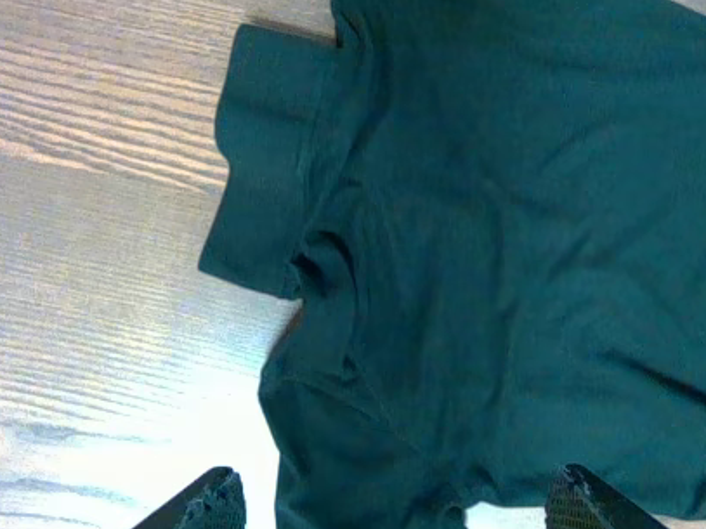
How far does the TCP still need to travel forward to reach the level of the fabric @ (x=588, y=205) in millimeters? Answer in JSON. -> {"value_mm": 362}
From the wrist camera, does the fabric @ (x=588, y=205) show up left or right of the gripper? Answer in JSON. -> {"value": "right"}
